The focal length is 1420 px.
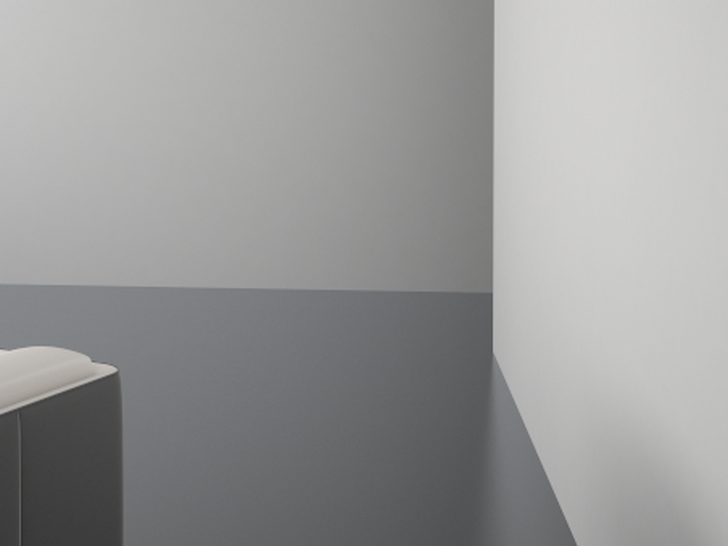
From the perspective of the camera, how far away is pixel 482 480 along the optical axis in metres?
4.48

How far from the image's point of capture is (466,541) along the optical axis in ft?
13.0

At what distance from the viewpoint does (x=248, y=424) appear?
501 centimetres

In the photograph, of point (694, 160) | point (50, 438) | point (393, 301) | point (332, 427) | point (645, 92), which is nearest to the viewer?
point (694, 160)

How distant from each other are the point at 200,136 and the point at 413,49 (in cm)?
121

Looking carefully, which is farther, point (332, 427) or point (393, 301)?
point (393, 301)

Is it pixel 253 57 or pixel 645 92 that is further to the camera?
pixel 253 57

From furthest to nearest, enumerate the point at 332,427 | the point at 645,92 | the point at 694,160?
the point at 332,427
the point at 645,92
the point at 694,160

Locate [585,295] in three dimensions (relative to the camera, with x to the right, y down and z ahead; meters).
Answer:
(0.56, 0.05, 3.74)

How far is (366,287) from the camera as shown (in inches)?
300

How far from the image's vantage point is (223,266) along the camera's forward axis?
760cm

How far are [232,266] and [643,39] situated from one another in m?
4.87

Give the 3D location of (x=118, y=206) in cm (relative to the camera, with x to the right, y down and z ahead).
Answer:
(-131, -35, 755)

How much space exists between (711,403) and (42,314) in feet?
15.9

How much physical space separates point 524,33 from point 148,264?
128 inches

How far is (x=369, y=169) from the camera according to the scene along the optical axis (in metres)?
7.52

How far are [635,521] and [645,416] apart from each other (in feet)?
0.85

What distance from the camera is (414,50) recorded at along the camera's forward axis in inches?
292

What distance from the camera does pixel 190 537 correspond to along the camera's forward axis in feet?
12.8

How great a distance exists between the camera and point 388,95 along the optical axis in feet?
24.5

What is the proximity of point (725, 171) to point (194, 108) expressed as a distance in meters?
5.40

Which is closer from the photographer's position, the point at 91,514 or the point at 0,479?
the point at 0,479

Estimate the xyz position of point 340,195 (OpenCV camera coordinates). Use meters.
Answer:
(-0.12, -0.41, 7.54)
